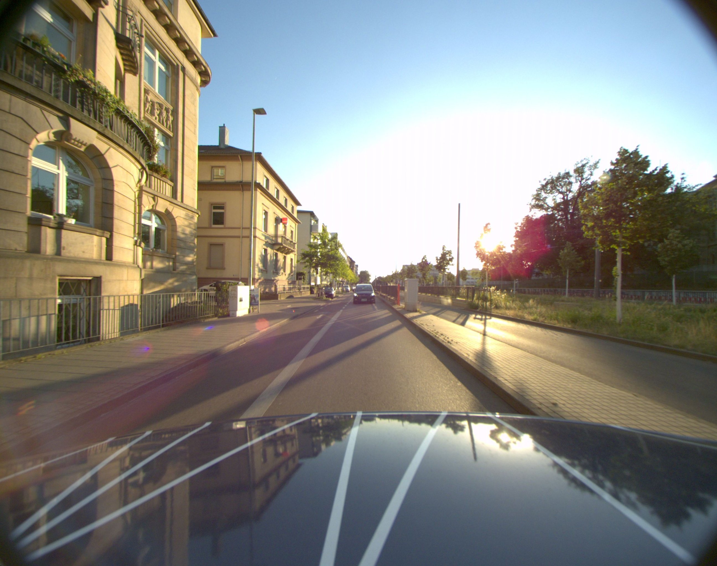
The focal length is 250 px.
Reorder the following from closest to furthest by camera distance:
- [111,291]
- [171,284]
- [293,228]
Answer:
[111,291] < [171,284] < [293,228]

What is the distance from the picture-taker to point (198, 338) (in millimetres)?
7346

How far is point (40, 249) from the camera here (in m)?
5.60

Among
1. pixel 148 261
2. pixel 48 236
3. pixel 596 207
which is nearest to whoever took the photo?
pixel 48 236

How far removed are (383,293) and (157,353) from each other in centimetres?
2623

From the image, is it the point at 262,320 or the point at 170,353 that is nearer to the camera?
the point at 170,353

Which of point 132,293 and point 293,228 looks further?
point 293,228

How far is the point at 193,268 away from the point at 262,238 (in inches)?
375

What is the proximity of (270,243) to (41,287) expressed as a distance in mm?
19718

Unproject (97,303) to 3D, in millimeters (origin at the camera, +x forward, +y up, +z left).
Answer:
(6707, -466, 6988)

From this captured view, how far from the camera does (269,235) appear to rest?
24642 millimetres

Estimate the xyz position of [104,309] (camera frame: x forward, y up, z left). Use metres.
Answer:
(6.90, -0.65, 6.99)

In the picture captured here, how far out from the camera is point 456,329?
8.94m

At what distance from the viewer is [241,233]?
2171cm

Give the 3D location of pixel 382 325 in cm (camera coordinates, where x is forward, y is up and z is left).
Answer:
(989, -157, -91)

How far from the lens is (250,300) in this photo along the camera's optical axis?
1241 cm

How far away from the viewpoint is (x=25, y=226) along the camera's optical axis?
5.38 m

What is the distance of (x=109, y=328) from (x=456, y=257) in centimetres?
2535

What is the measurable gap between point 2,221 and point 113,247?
220cm

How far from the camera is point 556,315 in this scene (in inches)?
452

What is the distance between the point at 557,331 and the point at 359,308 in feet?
35.7

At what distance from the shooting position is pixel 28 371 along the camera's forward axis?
435 cm

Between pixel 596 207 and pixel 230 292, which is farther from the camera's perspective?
pixel 230 292
